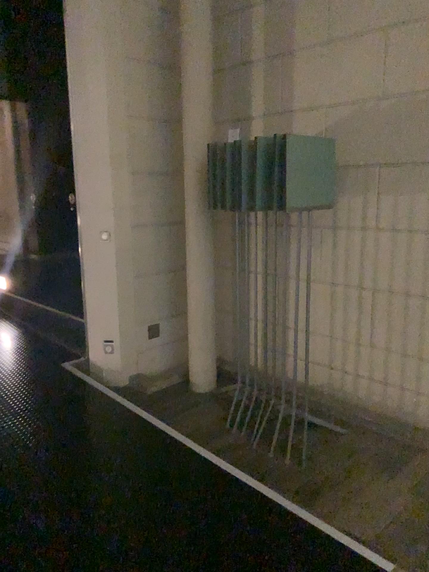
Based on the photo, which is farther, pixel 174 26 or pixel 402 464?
pixel 174 26

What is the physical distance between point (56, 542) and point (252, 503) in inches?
35.2

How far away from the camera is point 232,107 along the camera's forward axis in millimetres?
3795

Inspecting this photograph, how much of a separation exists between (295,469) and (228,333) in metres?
1.36

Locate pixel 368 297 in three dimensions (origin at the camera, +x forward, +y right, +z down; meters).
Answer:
(3.18, 1.04, 0.12)

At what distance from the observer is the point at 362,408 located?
3.30m

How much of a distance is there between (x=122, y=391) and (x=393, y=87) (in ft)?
8.99

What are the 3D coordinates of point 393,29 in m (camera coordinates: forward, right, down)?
(2.81, 1.06, -1.48)

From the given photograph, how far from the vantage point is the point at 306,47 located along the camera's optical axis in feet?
10.6

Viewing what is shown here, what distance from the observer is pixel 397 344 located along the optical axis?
3072 mm

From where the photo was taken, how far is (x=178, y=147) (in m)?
3.62

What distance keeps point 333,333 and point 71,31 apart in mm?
2858

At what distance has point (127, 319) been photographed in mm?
3760

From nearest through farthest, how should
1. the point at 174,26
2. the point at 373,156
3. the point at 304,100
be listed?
the point at 373,156 < the point at 304,100 < the point at 174,26

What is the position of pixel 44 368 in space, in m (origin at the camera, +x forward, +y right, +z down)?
(3.70, -1.31, 0.69)

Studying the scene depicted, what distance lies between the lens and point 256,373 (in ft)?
12.1

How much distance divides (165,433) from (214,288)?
1354 mm

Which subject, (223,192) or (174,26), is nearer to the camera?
(223,192)

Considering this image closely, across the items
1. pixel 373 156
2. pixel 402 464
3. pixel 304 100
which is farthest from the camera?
pixel 304 100

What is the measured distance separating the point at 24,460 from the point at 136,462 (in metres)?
0.58

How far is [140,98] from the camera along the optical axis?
3.59 metres

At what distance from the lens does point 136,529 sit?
6.80ft

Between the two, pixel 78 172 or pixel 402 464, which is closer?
pixel 402 464
